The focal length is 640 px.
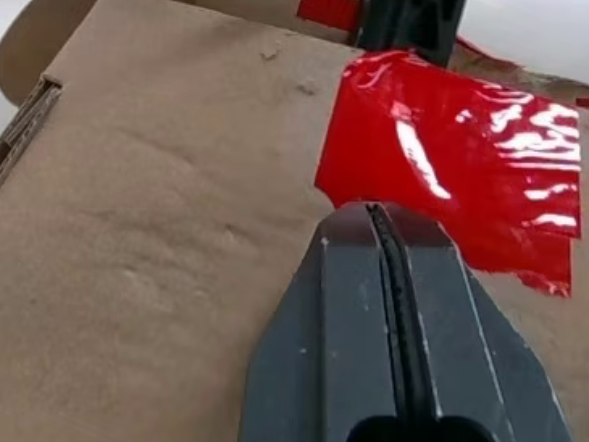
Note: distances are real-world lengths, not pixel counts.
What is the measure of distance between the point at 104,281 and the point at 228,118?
1.43 inches

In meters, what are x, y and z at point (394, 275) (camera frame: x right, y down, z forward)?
(0.011, 0.006, 0.074)

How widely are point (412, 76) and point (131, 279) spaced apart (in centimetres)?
6.4

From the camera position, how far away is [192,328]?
0.096 metres

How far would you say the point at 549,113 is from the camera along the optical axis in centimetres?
12.1

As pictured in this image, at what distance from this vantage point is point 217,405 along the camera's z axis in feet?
0.290

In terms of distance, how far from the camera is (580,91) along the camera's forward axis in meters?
0.155

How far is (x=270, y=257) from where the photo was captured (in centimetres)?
10.2

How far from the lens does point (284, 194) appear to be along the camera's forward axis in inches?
4.29

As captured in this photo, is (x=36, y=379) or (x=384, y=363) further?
(x=36, y=379)

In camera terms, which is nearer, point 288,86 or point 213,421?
point 213,421

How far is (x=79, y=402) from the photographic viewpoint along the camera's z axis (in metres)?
0.089

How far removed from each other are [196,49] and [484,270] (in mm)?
67

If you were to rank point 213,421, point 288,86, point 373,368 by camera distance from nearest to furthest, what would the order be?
point 373,368
point 213,421
point 288,86

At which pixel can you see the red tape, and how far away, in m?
[455,162], 0.114 m

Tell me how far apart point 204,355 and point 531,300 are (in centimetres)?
5.2

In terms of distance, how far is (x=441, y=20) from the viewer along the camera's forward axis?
0.536 feet

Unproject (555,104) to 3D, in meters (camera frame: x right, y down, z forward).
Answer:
(0.051, -0.023, 0.123)
